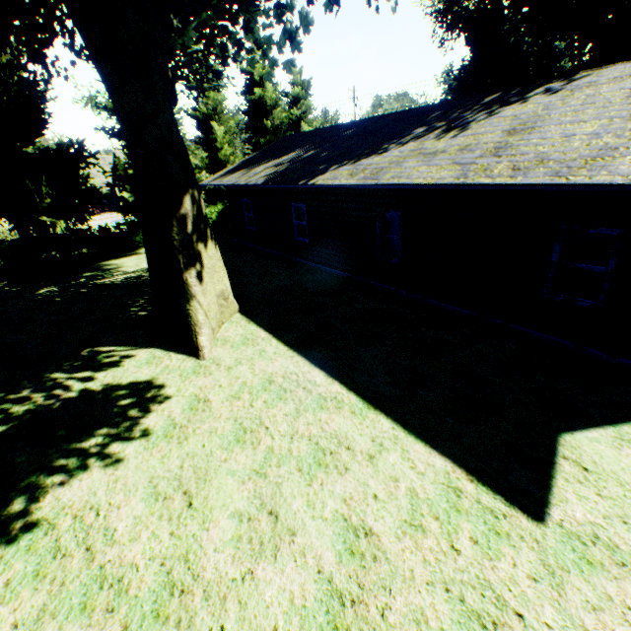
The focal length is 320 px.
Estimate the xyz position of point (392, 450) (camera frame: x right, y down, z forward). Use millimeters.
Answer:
(1243, 2161, 5066)

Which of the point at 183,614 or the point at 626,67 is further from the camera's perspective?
the point at 626,67

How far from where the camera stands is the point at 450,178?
6.77 m

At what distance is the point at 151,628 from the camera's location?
3326 millimetres

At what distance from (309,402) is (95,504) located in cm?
366

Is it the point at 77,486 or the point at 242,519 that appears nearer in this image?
the point at 242,519

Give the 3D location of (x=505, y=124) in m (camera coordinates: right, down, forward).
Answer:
(4.84, -4.87, 8.05)

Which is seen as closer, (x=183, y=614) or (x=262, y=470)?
(x=183, y=614)

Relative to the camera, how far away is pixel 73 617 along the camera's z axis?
11.4ft

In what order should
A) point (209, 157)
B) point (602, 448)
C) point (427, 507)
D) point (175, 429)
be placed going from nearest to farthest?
point (427, 507) < point (602, 448) < point (175, 429) < point (209, 157)

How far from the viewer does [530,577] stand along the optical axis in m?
3.44

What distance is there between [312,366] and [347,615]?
14.8 ft

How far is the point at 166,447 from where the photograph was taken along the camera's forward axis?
18.1ft

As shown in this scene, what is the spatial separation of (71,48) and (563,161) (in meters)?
14.3

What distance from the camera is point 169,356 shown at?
826 centimetres

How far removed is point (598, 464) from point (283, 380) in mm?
5405

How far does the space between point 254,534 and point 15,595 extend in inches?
110

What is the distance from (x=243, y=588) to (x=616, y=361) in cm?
771

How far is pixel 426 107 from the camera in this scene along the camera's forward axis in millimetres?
12555

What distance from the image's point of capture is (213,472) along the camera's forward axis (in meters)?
4.97

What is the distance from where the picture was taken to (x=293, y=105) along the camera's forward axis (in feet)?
96.8

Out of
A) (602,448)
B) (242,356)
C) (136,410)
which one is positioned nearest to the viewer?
(602,448)

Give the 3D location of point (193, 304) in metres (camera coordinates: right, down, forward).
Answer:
(-3.18, -0.30, 8.25)
